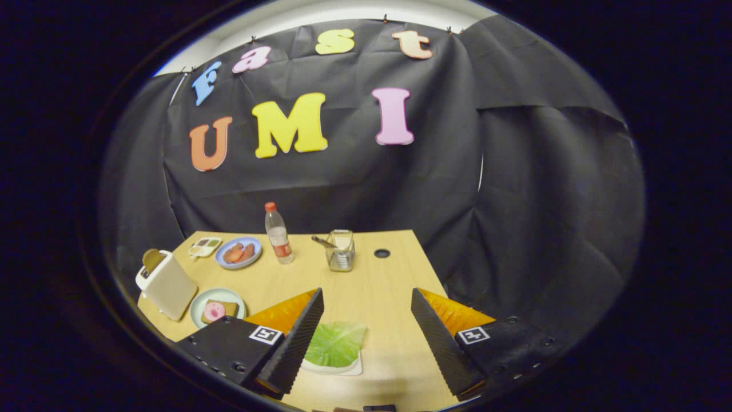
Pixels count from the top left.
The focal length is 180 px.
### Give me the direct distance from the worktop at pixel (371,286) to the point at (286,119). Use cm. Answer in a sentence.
distance from the worktop at pixel (371,286) to the point at (286,119) is roughly 81.4 cm

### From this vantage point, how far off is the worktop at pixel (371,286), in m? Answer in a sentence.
From where the picture was taken, the worktop at pixel (371,286) is about 0.454 m away.

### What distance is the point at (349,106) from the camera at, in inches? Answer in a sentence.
The point at (349,106) is at a depth of 26.0 in.

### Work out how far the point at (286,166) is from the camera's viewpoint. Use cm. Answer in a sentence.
The distance between the lens and the point at (286,166) is 75.0 cm.

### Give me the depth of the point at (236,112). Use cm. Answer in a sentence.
From the lens, the point at (236,112) is about 58.6 cm away.

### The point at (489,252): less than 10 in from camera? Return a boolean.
False

